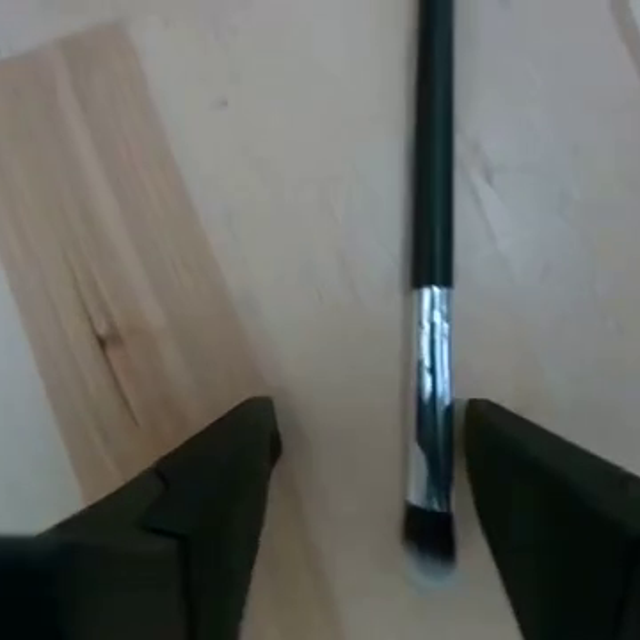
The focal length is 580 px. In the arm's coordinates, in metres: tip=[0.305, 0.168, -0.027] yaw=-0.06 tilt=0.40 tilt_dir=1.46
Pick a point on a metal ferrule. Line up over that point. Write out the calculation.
Metal ferrule: pixel (429, 384)
Going straight down, the gripper lands at: (369, 423)
Gap right in the picture ≈ 0.009 m
Gap up in the picture ≈ 0.009 m
Picture right, in the arm's axes = (cos(yaw), sin(yaw)) = (cos(-0.06), sin(-0.06)) = (0.998, -0.060)
Picture up, in the arm's axes = (-sin(yaw), cos(yaw)) = (0.060, 0.998)
Move = gap right × picture right + gap up × picture up = 0.009 × (0.998, -0.060) + 0.009 × (0.060, 0.998) = (0.010, 0.008) m
Target = tip + move = (0.305, 0.168) + (0.010, 0.008) = (0.315, 0.176) m
Length of the move = √(0.010² + 0.008²) = 0.013 m
Lined up already (within 0.02 m)? 0.013 < 0.02, so yes
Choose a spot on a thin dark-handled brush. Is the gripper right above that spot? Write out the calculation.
Thin dark-handled brush: pixel (431, 212)
Going straight down, the gripper lands at: (369, 423)
Gap right in the picture ≈ 0.008 m
Gap up in the picture ≈ 0.037 m
Picture right, in the arm's axes = (cos(yaw), sin(yaw)) = (cos(-0.06), sin(-0.06)) = (0.998, -0.060)
Picture up, in the arm's axes = (-sin(yaw), cos(yaw)) = (0.060, 0.998)
Move = gap right × picture right + gap up × picture up = 0.008 × (0.998, -0.060) + 0.037 × (0.060, 0.998) = (0.010, 0.036) m
Target = tip + move = (0.305, 0.168) + (0.010, 0.036) = (0.315, 0.204) m
Length of the move = √(0.010² + 0.036²) = 0.037 m
Lined up (within 0.02 m)? 0.037 ≥ 0.02, so no
